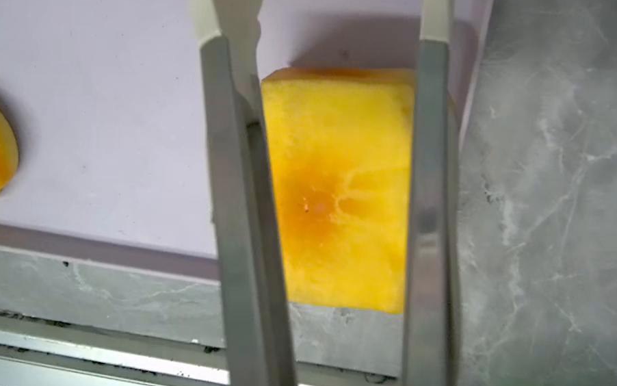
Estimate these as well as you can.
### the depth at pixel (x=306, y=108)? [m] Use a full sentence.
Looking through the camera, pixel (x=306, y=108) is about 0.17 metres away.

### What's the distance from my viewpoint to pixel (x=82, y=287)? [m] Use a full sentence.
Pixel (x=82, y=287) has a depth from the camera of 0.28 metres.

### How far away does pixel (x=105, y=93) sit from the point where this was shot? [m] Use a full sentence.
The distance from the camera to pixel (x=105, y=93) is 0.23 metres.

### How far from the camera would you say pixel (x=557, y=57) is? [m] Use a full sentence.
The camera sees pixel (x=557, y=57) at a depth of 0.20 metres.

